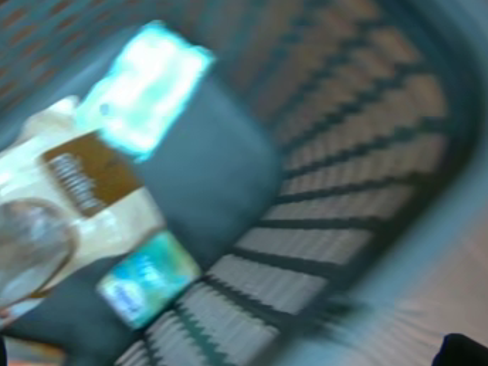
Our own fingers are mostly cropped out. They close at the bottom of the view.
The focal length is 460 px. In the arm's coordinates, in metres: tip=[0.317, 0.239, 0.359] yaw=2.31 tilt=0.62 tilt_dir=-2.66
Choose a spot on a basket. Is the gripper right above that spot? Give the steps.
Basket: at (328, 166)
Spot straight below the gripper: (147, 280)
Offset right in the picture ≈ 0.139 m
Offset up in the picture ≈ 0.093 m
Picture right, in the arm's axes = (cos(yaw), sin(yaw)) = (cos(2.31), sin(2.31)) = (-0.674, 0.739)
Picture up, in the arm's axes = (-sin(yaw), cos(yaw)) = (-0.739, -0.674)
Move = offset right × picture right + offset up × picture up = 0.139 × (-0.674, 0.739) + 0.093 × (-0.739, -0.674) = (-0.162, 0.040) m
New position = tip + move = (0.317, 0.239) + (-0.162, 0.040) = (0.155, 0.279) m
Length of the move = √((-0.162)² + 0.040²) = 0.167 m
Lined up (within 0.02 m)? 0.167 ≥ 0.02, so no
